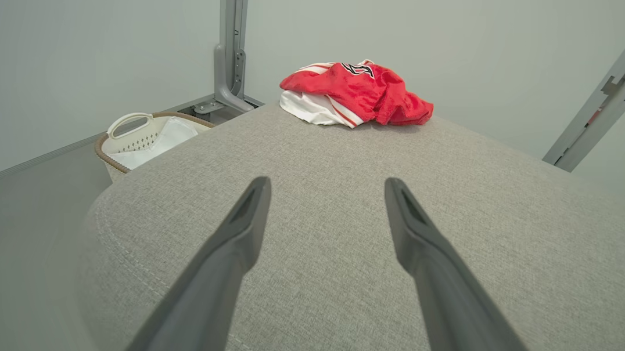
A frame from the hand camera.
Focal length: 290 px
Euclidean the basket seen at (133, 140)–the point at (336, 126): 21.5 in
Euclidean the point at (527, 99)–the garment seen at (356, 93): 21.2 in
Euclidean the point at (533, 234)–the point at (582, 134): 22.7 in
